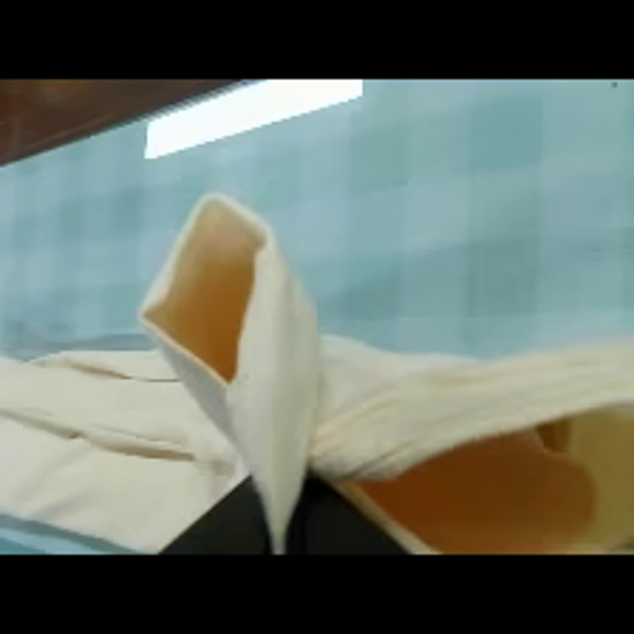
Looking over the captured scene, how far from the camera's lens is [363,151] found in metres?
0.389

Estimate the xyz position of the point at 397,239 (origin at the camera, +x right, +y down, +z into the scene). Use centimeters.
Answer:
(6.9, -6.4, 36.7)

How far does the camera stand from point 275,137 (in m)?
0.432

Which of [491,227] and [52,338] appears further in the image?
[52,338]

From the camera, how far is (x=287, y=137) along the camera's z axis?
0.426 meters

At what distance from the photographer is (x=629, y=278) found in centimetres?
29.4

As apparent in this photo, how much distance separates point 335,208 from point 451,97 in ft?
0.290

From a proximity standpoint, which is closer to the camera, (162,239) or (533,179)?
(533,179)

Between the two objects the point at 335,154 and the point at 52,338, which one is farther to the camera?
the point at 52,338

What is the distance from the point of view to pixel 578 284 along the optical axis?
0.307 meters

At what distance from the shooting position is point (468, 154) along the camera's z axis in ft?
1.131

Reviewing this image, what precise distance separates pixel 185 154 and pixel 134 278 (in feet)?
0.335

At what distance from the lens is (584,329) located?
30.4 cm

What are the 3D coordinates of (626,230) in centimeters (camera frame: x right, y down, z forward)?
(16.0, -5.5, 29.6)

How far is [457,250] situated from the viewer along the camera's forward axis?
344 millimetres

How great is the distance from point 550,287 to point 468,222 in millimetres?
56

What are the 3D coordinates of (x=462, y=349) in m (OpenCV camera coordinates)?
(0.098, -0.001, 0.339)

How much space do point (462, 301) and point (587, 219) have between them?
0.228 ft

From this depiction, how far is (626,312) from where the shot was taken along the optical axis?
29.4 centimetres

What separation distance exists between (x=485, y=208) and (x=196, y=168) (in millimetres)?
225

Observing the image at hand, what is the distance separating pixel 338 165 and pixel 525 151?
11.4 centimetres
